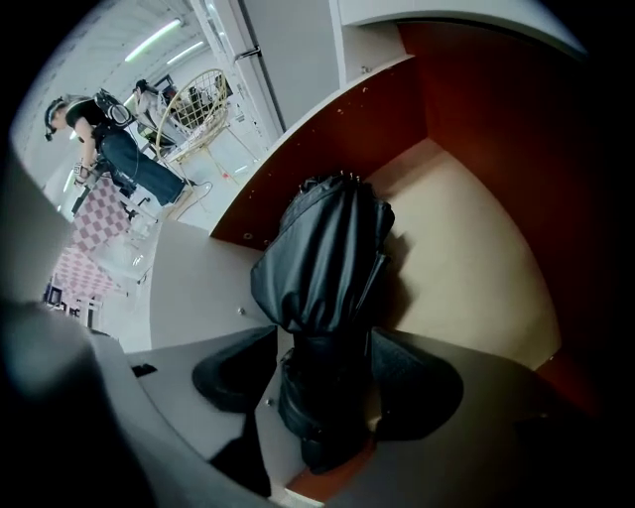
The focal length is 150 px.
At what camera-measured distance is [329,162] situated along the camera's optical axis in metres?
0.131

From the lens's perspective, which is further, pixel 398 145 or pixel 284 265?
pixel 398 145

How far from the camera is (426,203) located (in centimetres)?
11.9

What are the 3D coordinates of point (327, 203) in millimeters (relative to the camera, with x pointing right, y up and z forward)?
(5, 33, 91)

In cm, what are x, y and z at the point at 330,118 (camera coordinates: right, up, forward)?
(0.9, 11.3, 9.6)

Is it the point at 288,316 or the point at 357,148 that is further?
the point at 357,148

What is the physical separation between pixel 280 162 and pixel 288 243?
0.078 meters

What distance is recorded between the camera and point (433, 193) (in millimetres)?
116

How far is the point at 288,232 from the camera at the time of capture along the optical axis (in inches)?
3.87

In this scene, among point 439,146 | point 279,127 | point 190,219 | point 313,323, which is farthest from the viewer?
point 190,219

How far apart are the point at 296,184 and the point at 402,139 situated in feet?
0.417

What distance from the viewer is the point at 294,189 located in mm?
142

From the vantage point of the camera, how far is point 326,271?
0.085m

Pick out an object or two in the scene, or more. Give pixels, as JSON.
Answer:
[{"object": "drawer", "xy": [476, 278]}, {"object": "folded umbrella", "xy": [327, 253]}]

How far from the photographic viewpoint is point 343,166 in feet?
0.456

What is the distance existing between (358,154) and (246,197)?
12.1 centimetres

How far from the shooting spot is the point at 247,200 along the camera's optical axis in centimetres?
13.5

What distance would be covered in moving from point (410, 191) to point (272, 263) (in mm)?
146
